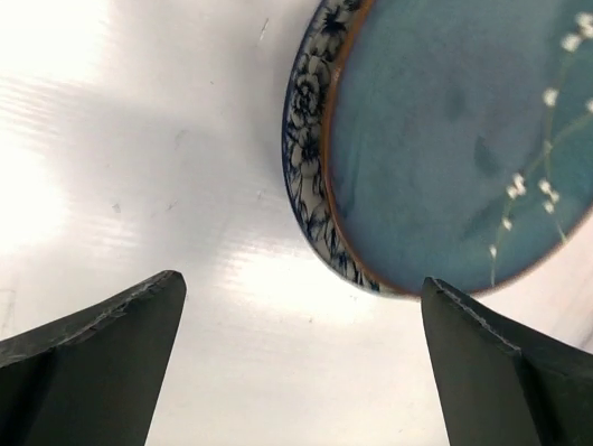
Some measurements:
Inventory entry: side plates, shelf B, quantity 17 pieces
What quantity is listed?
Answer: The listed quantity is 17 pieces.
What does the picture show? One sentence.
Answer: A dark-teal plate with a floral design, overlapping a blue-and-white patterned rim, sits on a shiny pale surface in front of two black gripper fingers.
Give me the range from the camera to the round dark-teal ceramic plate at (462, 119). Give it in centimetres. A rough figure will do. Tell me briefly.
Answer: 24 cm.
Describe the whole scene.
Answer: The view looks down on a glossy, pale surface with bright reflections and a few small marks. At the upper right, a dark-teal plate with a brown edge and small white flowers overlaps a rim with a dark-blue floral pattern. Two black gripper fingers reach in from the lower corners.
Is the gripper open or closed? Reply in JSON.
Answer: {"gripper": "open"}
